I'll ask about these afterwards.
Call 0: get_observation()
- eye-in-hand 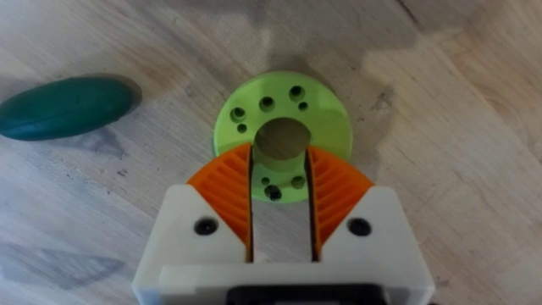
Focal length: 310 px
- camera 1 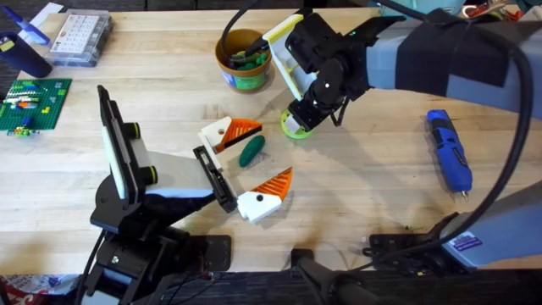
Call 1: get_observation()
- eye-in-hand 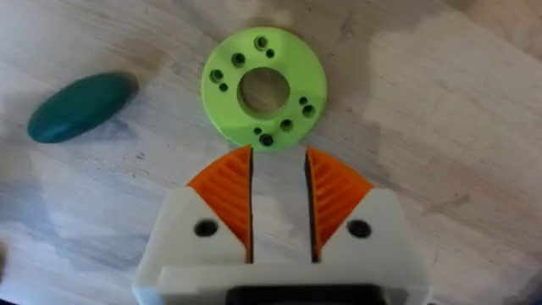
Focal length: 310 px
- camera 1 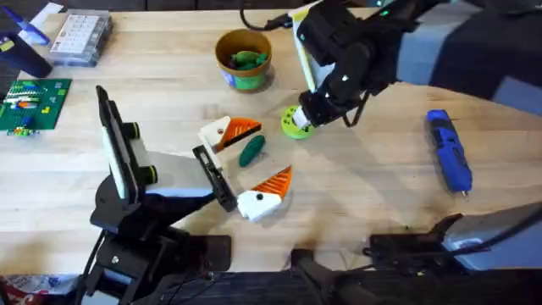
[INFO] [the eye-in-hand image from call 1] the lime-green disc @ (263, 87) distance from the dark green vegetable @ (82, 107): 12.8 cm
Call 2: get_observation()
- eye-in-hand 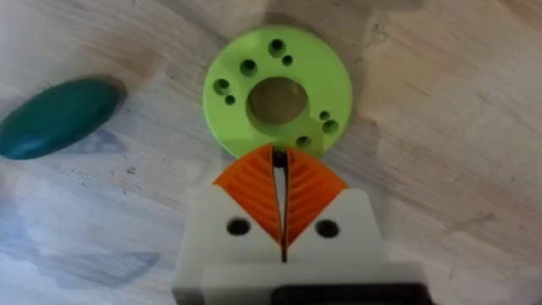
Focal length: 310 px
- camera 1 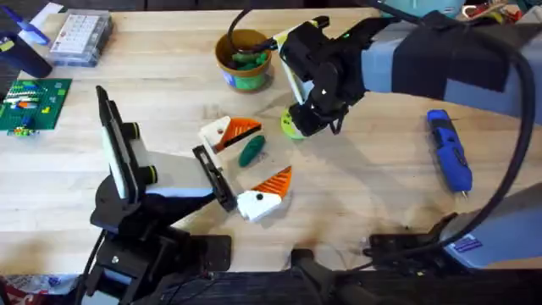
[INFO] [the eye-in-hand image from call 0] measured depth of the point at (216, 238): 11.4 cm
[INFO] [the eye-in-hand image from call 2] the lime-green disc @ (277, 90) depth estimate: 19.6 cm
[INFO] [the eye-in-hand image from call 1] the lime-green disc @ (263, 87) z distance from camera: 23.2 cm
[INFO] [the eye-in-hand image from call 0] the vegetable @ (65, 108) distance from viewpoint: 18.0 cm
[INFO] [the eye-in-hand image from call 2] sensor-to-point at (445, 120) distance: 20.9 cm
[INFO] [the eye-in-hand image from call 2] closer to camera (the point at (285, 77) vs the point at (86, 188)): the point at (285, 77)
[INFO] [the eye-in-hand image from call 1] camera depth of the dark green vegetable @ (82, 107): 21.6 cm
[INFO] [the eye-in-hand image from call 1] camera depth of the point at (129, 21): 21.8 cm
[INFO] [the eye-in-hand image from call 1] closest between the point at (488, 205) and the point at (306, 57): the point at (306, 57)
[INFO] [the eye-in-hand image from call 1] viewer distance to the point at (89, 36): 22.3 cm
